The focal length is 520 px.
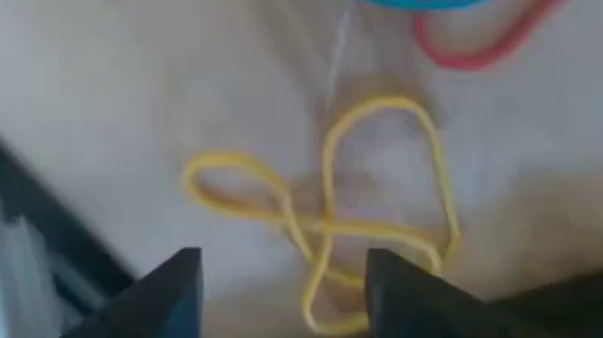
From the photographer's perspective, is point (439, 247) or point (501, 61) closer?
point (501, 61)

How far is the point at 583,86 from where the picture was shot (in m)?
0.112

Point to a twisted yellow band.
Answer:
[342,217]

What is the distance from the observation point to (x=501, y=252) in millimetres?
142

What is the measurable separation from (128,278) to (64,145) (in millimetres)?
46

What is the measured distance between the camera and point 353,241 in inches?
5.34

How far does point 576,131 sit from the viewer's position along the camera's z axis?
0.119m

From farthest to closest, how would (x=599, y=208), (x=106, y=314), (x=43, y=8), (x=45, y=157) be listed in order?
(x=599, y=208)
(x=45, y=157)
(x=43, y=8)
(x=106, y=314)

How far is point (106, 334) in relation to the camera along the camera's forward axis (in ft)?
0.198

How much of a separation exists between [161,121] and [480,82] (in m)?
0.066

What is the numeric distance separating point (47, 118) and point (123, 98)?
0.019 metres

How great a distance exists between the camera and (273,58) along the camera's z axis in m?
0.102

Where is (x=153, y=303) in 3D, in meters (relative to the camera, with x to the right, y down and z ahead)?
(-0.021, 0.019, 0.070)

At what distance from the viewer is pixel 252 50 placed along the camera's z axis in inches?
3.96

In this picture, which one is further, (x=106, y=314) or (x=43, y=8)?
(x=43, y=8)

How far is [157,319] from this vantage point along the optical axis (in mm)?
66

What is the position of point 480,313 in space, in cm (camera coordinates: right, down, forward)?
(2.4, 2.0, 7.3)

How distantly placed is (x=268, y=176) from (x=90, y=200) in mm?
45
